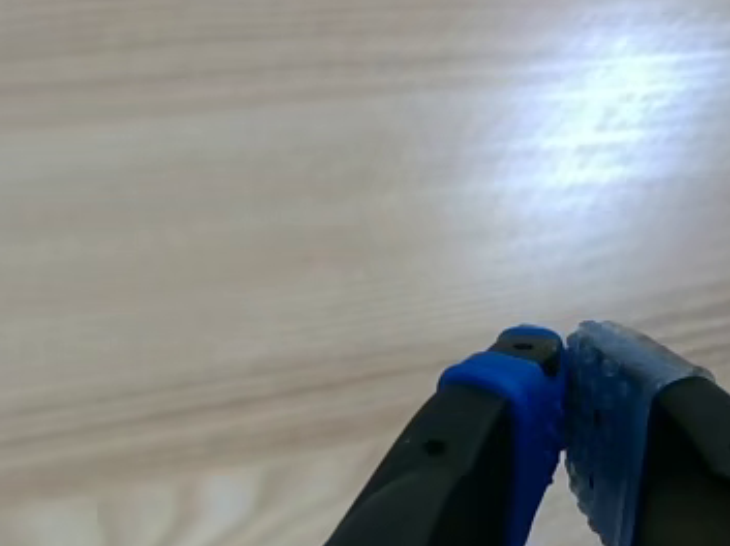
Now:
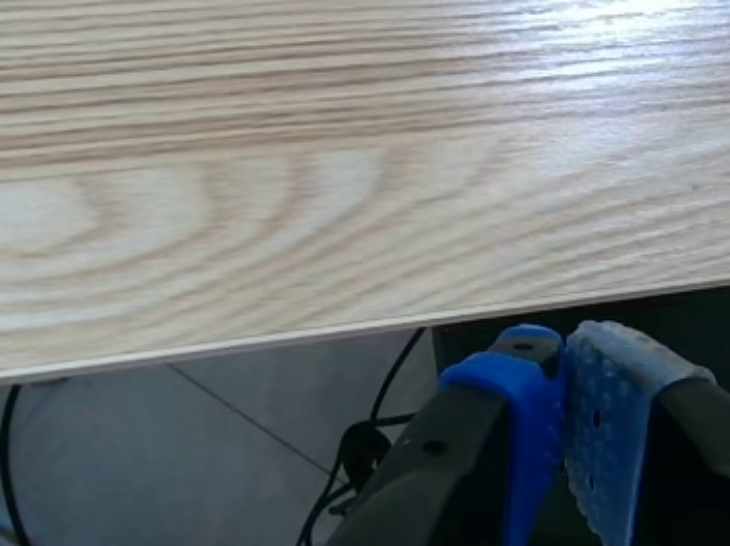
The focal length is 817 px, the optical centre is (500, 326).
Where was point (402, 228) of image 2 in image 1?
[282, 539]
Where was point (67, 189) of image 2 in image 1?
out of view
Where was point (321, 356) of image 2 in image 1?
out of view
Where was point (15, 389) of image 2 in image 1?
out of view
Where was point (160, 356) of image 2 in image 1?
out of view
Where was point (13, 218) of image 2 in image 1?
out of view
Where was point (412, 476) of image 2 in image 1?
on the gripper
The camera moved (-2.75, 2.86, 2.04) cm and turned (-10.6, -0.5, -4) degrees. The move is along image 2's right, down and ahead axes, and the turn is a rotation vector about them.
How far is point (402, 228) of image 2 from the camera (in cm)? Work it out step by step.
In image 1: (282, 539)
Lens distortion: small
With the camera's turn undone = (282, 539) rotated by (10.6, 0.5, 4) degrees = (287, 368)
Disparity in y = 368 - 228 = 140 px
Pixels from centre = 368 - 326 = 42 px
Depth = (focal length * move down - pixels from centre * move ahead) / disparity = (817 * 2.86 - 42 * 2.04) / 140 = (2336.62 - 85.68) / 140 = 2250.94 / 140 = 16.1 cm
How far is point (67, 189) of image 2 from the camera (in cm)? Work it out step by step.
In image 1: out of view, so can't triangulate
Depth ~ 14.8 cm
